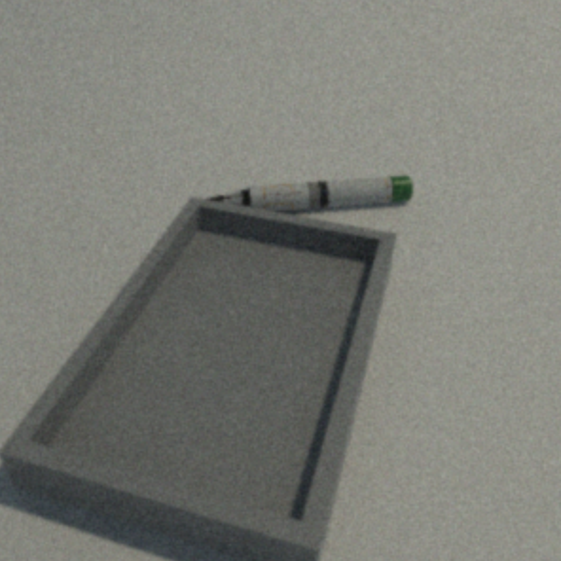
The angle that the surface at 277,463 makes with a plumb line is 90°.
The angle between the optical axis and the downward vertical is 49°.
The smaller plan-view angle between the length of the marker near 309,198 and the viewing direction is 80°.
